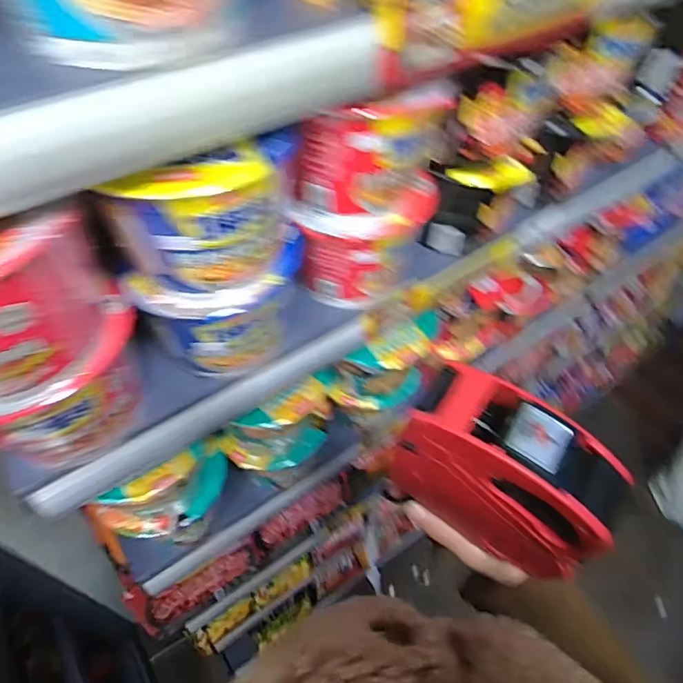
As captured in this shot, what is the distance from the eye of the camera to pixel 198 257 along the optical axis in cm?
33.3

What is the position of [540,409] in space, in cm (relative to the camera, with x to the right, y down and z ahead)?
(10.1, 3.4, 25.7)

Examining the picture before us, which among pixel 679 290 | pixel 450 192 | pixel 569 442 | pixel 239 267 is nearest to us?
pixel 569 442

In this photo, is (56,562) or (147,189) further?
(56,562)

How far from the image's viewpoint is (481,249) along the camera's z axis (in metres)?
0.568

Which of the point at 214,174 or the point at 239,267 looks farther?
the point at 239,267

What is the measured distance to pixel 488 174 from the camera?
0.476 metres

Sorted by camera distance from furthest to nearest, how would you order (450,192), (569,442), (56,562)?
1. (56,562)
2. (450,192)
3. (569,442)

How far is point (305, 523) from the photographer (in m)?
0.889

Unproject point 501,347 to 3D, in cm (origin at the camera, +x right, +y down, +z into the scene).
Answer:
(27.0, 1.0, 85.9)

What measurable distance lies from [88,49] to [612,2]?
1.253 ft

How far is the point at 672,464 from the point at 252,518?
3.955 ft

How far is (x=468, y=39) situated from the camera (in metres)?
0.336

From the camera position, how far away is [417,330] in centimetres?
60.3

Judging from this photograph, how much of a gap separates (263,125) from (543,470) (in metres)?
0.249

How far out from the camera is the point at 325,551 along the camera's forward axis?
1083 millimetres

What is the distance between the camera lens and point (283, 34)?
0.288 meters

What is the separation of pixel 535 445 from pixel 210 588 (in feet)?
2.370

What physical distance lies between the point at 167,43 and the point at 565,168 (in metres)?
0.477

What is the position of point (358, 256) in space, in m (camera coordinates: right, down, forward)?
(0.015, -0.076, 0.452)

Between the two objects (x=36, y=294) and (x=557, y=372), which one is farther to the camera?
(x=557, y=372)

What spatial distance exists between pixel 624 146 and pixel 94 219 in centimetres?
62.7

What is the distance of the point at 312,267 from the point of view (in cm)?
48.0
